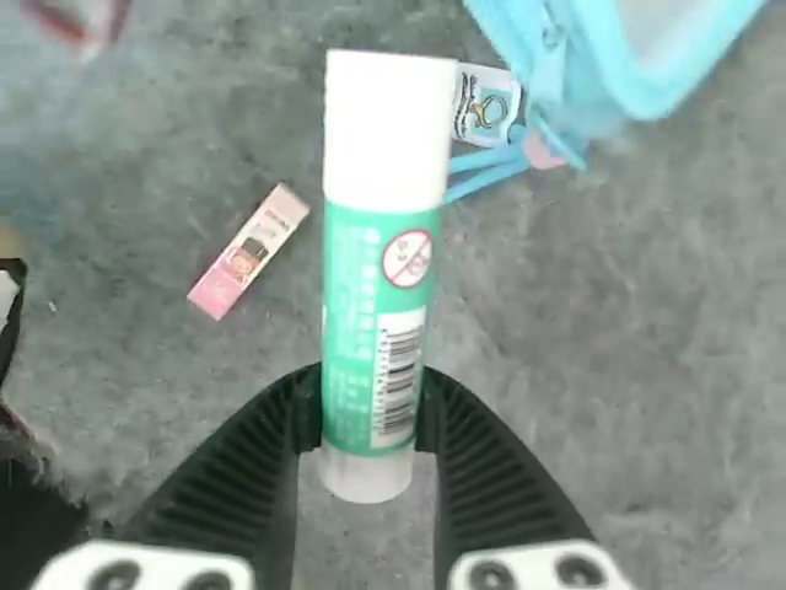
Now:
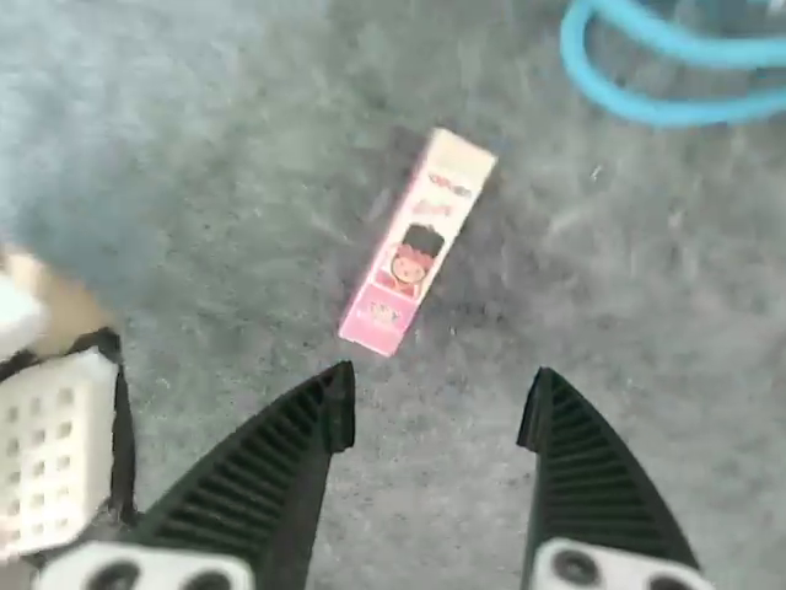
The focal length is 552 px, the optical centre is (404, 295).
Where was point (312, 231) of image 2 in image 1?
[186, 227]
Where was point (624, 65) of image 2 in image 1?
hidden
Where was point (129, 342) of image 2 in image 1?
[34, 272]
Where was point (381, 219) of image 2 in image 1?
[235, 230]
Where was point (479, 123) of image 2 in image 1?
[309, 186]
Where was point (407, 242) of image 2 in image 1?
[243, 247]
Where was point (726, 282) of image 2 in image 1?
[443, 319]
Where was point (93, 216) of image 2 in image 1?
[34, 180]
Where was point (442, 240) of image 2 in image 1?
[267, 251]
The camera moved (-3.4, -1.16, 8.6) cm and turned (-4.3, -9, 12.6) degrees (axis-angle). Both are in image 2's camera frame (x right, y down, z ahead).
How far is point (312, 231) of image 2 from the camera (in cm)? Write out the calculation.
In image 1: (186, 227)
Lens distortion: small
Without the rotation = (186, 227) rotated by (4.3, 9, -12.6) degrees = (266, 227)
Shift in x = 266 - 312 = -46 px
Pixels from centre = 266 - 404 = -138 px
Depth = (focal length * move right - pixels from centre * move ahead) / shift = (552 * (-3.4) - (-138) * 8.6) / (-46) = (-1876.8 - (-1186.8)) / (-46) = -690 / (-46) = 15.0 cm
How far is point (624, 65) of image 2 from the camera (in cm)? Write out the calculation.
In image 1: hidden, so can't triangulate
Depth ~ 14.0 cm
